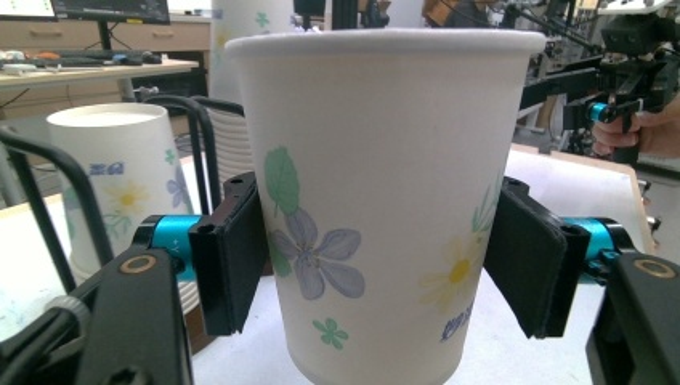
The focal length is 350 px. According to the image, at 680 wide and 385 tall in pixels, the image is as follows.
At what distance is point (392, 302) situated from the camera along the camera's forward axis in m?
0.08

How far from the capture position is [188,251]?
0.08m

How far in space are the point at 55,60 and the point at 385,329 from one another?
1710 millimetres

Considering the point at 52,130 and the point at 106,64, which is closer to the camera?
the point at 52,130

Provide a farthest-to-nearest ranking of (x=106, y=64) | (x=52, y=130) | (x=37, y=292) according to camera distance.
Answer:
(x=106, y=64) → (x=37, y=292) → (x=52, y=130)

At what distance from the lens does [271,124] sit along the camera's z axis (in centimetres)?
6.9

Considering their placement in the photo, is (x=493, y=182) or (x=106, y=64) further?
(x=106, y=64)

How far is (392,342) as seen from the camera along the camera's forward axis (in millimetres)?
81

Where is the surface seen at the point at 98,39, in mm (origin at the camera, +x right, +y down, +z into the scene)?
(-1457, -924, 2082)

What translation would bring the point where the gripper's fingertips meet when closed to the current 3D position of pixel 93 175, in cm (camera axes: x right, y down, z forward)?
(-12.7, -1.5, 5.2)

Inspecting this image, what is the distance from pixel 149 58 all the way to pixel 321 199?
1741 mm

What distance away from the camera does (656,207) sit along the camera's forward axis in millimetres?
1964

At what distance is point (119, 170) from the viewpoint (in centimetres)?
16.8

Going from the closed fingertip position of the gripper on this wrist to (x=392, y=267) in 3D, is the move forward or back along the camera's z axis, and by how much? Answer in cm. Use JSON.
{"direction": "back", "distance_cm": 4.1}

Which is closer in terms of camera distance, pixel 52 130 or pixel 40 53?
pixel 52 130

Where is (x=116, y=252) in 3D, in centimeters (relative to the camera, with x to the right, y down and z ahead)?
(-11.7, 3.1, 18.1)

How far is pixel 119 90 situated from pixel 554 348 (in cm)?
222.0

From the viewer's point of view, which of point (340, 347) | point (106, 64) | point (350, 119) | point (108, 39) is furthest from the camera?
point (108, 39)

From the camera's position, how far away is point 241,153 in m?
0.25

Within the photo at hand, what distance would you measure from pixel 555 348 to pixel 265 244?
21.5 centimetres

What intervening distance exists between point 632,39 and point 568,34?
1.34m

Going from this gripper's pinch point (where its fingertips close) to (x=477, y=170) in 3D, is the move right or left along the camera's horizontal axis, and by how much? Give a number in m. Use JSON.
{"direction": "right", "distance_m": 0.018}

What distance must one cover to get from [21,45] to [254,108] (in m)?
2.52

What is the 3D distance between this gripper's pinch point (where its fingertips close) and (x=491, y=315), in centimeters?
17.6

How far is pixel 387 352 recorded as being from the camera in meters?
0.08

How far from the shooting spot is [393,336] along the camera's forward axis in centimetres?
8.1

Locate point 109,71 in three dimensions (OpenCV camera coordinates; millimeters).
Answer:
(-837, -440, 1254)
